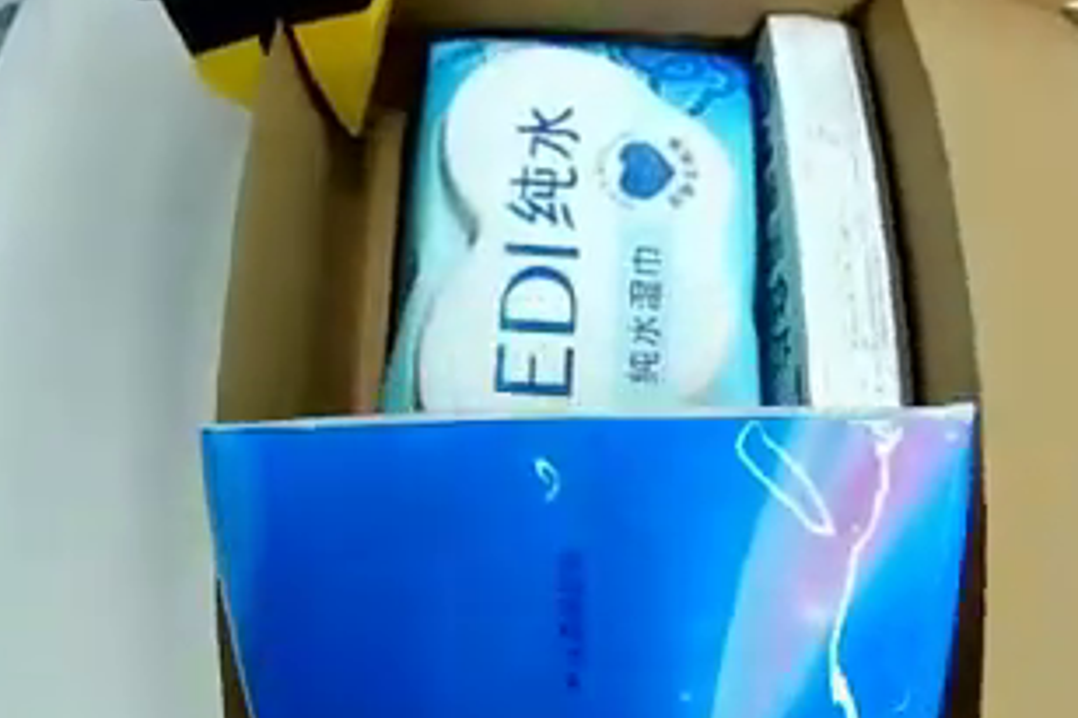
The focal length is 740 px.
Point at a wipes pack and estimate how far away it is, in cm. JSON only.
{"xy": [575, 229], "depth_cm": 16.6}
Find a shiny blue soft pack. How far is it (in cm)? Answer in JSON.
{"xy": [600, 677], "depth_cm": 7.6}
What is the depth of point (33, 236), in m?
0.229
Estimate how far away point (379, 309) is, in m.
0.228
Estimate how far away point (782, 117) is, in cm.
17.0
